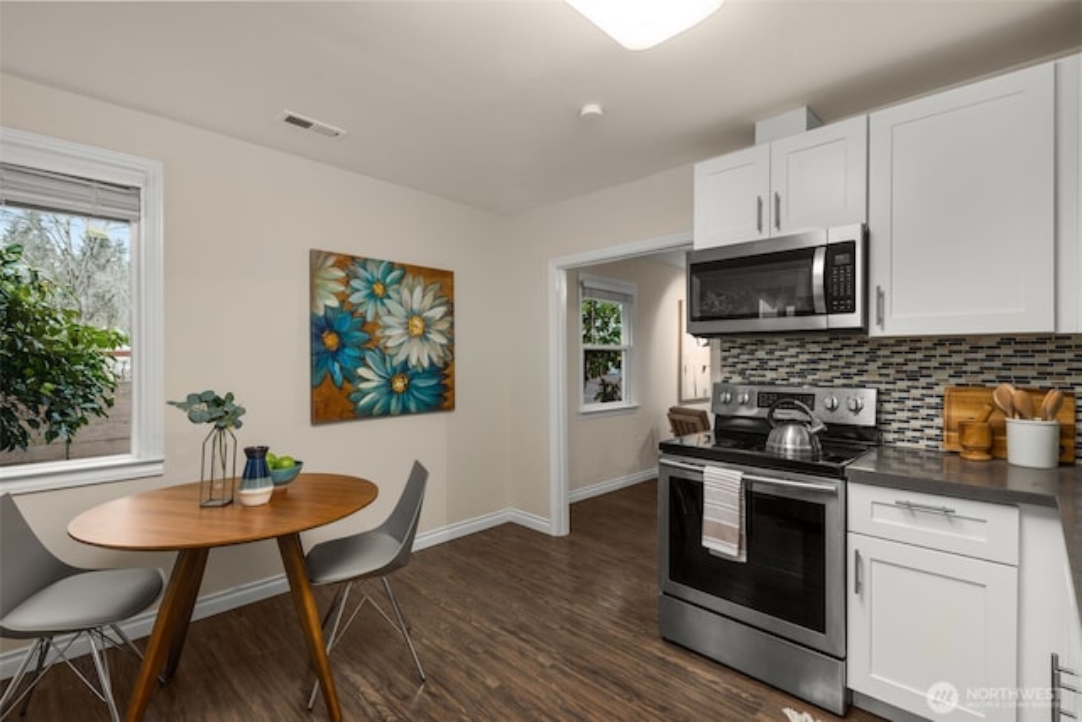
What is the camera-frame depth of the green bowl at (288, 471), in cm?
223.2
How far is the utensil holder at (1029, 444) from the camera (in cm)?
181.2
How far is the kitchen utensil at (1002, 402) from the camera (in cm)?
192.2
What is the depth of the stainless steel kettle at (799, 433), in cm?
204.5
